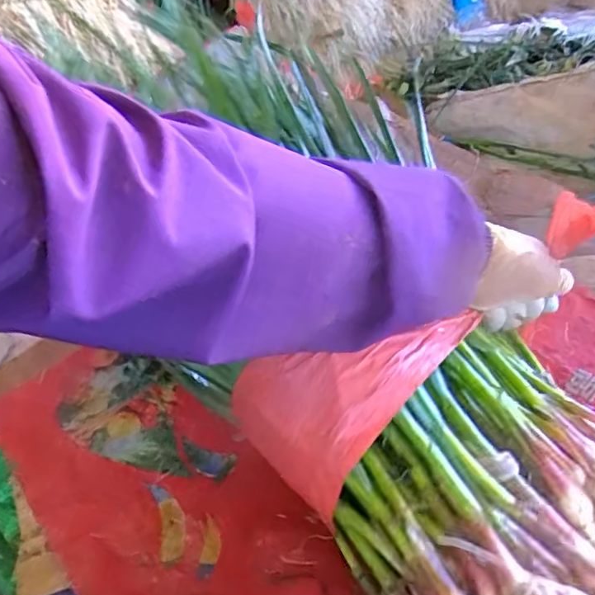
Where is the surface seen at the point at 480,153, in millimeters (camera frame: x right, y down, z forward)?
(243, -192, 724)

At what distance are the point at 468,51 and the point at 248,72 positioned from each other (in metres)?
0.35

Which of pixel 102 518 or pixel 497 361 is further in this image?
pixel 102 518

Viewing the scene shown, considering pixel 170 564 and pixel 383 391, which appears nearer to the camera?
pixel 383 391

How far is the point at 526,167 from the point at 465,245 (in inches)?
15.91

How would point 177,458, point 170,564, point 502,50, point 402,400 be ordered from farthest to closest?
point 502,50, point 177,458, point 170,564, point 402,400

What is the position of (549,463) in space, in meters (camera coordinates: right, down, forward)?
(0.148, 0.097, 0.333)

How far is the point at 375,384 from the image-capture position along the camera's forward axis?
1.130ft

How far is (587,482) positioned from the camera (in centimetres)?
33.5

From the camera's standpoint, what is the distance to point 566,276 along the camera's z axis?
44.8 centimetres

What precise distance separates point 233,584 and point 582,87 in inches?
26.35

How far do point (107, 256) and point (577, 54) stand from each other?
2.351ft

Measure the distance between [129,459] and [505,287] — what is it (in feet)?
1.25

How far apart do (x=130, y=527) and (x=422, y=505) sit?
11.45 inches

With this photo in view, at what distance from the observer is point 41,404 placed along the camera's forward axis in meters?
0.59

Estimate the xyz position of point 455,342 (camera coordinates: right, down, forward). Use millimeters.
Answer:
(107, 30, 378)

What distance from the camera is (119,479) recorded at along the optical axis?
0.54 meters

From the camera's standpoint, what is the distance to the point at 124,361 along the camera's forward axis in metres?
0.60

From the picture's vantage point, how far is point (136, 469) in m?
0.54

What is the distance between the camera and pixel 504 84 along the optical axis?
2.402ft

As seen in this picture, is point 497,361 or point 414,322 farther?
point 497,361

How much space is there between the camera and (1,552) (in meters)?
0.50

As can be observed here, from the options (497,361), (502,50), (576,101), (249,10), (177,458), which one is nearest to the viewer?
(497,361)
